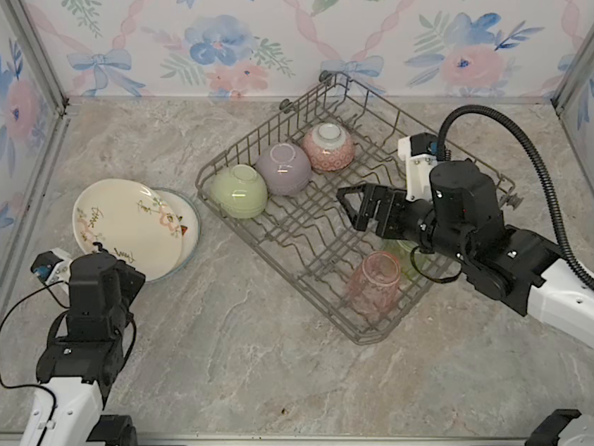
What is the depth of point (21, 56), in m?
1.113
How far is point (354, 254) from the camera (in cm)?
98.0
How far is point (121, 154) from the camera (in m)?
1.131
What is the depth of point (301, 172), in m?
1.056
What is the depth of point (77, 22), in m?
1.106
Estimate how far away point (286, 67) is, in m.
1.202
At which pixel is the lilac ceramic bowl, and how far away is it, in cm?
(282, 169), 104.6 cm
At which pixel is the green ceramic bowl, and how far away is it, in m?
(239, 190), 0.986 m
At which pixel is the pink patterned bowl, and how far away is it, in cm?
(329, 145), 107.8 cm
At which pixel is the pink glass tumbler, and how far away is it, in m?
(374, 285), 0.846 m
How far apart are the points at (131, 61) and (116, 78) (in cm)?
6.4
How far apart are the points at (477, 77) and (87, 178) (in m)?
0.894
